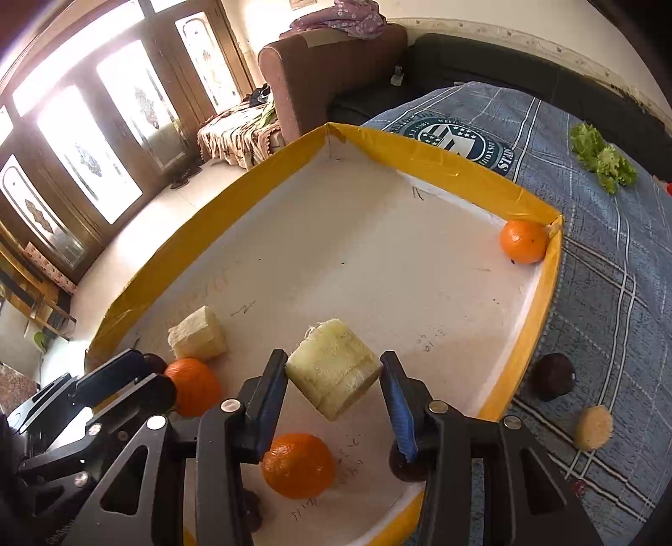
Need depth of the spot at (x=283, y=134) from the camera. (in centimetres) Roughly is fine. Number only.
119
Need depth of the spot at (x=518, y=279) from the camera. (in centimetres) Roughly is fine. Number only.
14
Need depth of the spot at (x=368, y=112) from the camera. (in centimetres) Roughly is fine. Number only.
96
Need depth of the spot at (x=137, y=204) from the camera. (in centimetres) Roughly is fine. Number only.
213
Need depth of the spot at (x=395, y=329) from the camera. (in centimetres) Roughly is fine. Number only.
15
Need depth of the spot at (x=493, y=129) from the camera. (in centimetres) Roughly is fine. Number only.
25
